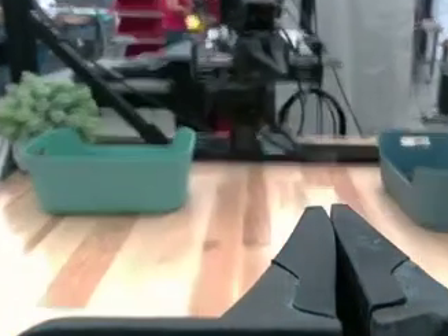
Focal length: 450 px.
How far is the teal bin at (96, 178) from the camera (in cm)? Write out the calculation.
True size ~ 19.2 cm
Edge pixels: (28, 172), (189, 170)
Size in the image = sqrt((189 - 28)**2 + (172 - 170)**2) = 161 px
Depth = focal length * true size / size in the image = 450 * 19.2 / 161 = 53.7 cm
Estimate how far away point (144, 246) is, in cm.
48.9
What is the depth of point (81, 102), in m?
0.686
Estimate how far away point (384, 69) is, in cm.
234.0
